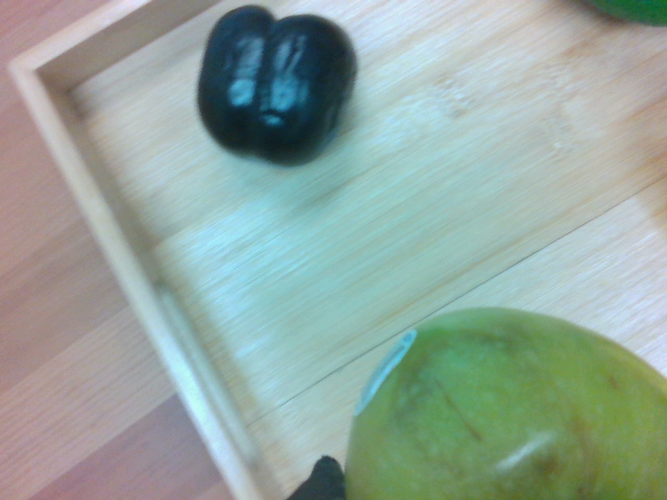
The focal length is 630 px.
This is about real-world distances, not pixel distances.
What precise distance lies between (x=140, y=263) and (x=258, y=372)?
0.06 meters

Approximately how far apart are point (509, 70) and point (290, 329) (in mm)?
132

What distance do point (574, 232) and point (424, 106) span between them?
7.6cm

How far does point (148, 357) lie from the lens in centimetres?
25.4

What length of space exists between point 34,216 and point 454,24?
0.18 meters

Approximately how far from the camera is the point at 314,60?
0.672ft

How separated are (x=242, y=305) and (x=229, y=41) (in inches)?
3.87

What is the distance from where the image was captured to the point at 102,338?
255 mm

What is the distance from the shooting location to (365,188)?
0.808ft

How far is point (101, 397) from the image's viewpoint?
25.5 centimetres

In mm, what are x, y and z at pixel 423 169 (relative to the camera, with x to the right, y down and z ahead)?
(35, -29, 246)

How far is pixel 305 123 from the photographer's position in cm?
20.9

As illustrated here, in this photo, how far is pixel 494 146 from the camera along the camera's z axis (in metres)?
0.25

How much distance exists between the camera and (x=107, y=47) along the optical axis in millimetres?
243

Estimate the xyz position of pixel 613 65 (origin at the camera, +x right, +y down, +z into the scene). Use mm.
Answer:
(107, -69, 246)

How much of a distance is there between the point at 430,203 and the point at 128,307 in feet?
0.42

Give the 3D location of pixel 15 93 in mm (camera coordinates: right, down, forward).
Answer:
(-130, -61, 260)

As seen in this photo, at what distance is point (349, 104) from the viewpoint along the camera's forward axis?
24.8 centimetres
